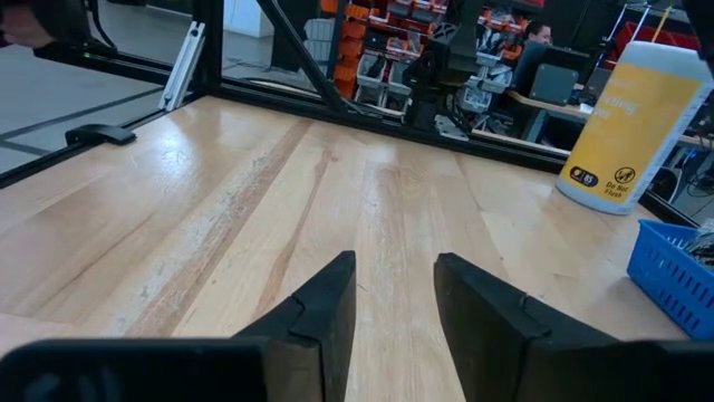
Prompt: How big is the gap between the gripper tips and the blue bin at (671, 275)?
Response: The gap is 33.2 cm.

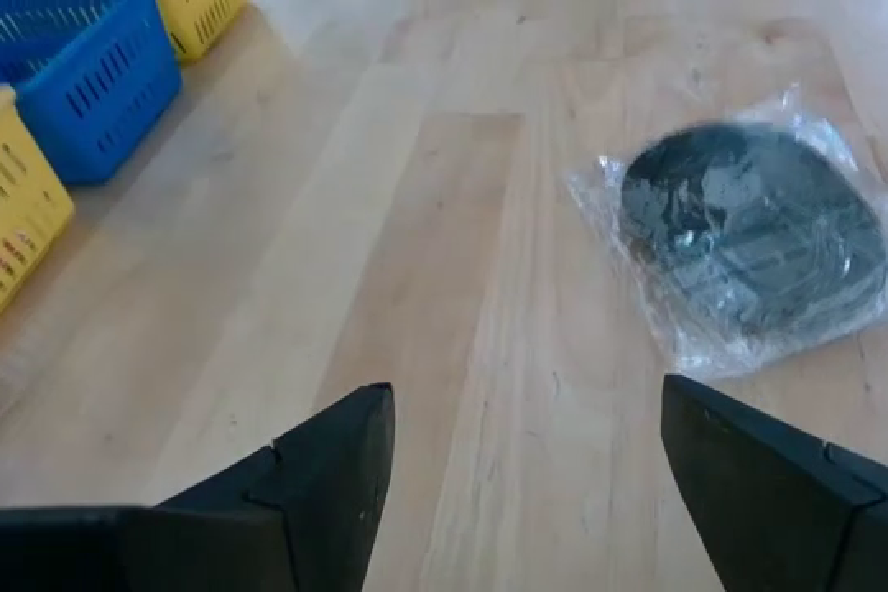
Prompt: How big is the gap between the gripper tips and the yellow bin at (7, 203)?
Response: The gap is 23.8 cm.

